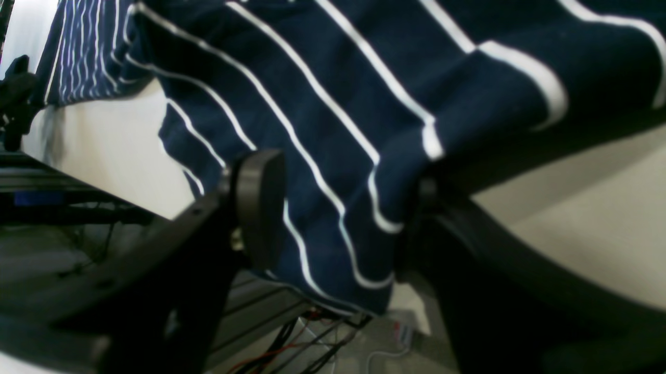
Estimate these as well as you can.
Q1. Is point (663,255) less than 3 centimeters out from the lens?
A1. no

